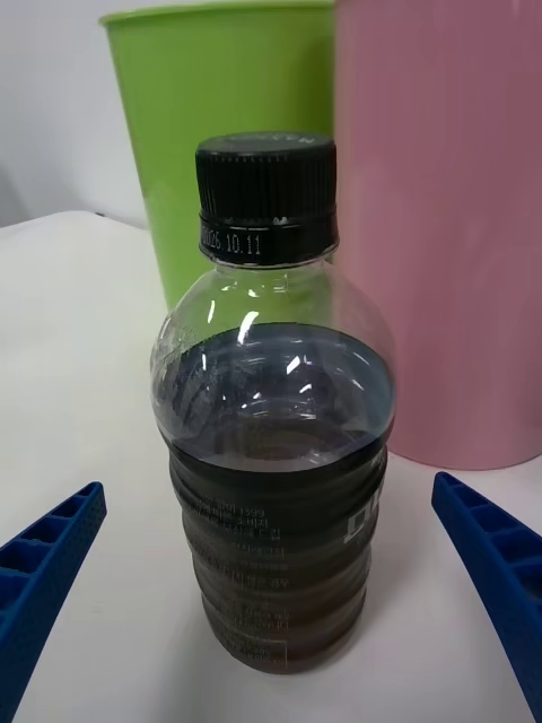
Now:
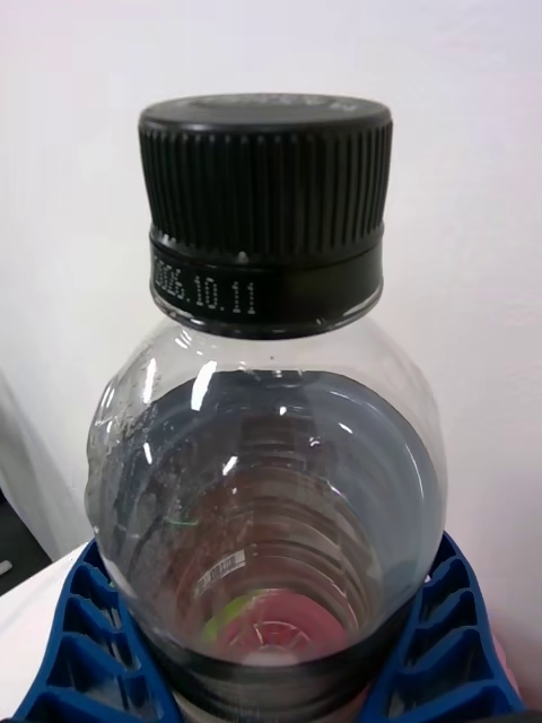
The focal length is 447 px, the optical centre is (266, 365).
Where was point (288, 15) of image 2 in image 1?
out of view
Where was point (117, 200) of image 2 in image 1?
out of view
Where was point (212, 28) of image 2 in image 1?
out of view
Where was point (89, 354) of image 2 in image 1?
out of view
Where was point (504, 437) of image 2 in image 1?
out of view
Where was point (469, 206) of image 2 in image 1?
out of view
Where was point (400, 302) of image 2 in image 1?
out of view
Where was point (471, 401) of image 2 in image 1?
out of view
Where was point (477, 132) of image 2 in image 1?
out of view
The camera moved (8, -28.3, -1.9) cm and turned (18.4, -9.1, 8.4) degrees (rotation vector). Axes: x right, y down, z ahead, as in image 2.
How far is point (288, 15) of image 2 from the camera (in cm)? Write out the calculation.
Match in image 1: out of view, so can't triangulate
Depth by eye ≈ 21.3 cm
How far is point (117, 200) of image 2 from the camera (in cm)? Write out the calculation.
Match in image 1: out of view, so can't triangulate
Depth by eye ≈ 38.6 cm
